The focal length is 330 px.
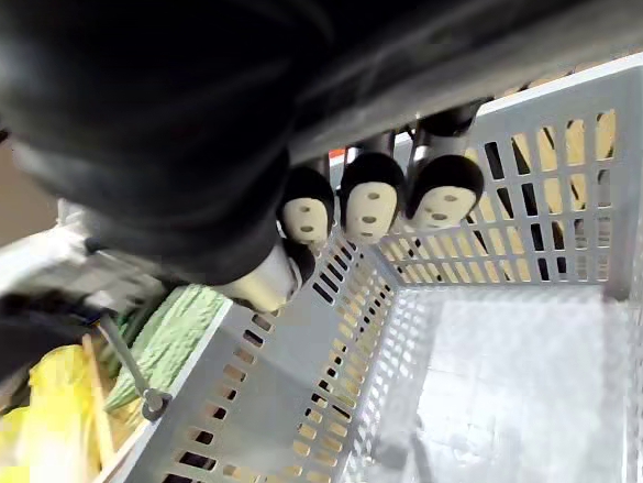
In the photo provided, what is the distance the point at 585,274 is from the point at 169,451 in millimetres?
323

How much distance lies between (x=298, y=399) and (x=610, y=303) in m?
0.257

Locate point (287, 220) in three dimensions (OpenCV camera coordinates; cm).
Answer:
(-1.1, -0.7, 10.5)

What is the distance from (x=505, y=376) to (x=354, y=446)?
0.468 feet

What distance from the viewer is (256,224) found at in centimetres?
7.4

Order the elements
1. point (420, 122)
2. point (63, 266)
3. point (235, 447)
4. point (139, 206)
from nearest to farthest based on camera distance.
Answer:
point (139, 206) → point (420, 122) → point (63, 266) → point (235, 447)

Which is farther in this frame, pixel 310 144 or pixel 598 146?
pixel 598 146

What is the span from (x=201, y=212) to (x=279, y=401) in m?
0.219

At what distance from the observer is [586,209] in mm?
228

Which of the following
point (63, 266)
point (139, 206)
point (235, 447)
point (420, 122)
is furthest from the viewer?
point (235, 447)

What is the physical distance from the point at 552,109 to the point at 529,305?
183 millimetres

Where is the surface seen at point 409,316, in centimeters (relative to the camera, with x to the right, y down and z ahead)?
(9.1, 7.8, 35.0)

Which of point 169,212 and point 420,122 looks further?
point 420,122

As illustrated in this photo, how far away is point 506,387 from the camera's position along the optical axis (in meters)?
0.266

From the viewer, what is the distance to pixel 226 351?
0.207 meters

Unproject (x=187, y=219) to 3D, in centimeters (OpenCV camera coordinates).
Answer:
(-2.6, -0.4, 6.3)

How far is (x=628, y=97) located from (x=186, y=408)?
0.884 ft

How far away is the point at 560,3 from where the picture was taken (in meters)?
0.044

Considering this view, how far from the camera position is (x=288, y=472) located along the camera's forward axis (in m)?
0.244

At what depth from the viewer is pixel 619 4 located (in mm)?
42

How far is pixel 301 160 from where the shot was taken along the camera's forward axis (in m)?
0.074

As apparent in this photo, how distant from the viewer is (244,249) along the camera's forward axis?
0.251 ft

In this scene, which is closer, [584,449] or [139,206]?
[139,206]
